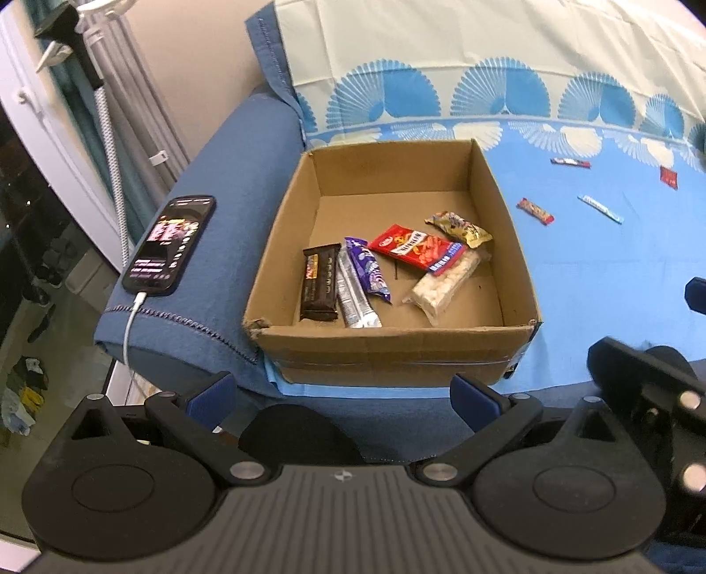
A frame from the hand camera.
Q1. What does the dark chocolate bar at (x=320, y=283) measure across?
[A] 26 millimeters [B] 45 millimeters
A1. B

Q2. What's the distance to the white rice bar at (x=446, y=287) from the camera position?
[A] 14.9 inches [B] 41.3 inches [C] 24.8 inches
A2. A

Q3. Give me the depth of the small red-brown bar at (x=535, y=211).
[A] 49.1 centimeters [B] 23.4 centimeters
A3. A

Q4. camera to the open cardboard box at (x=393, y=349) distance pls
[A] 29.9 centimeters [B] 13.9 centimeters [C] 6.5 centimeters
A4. A

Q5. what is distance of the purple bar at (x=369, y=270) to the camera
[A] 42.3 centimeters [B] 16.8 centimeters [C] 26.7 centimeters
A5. A

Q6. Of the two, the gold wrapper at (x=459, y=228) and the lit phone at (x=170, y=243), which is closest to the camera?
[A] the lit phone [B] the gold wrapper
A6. A

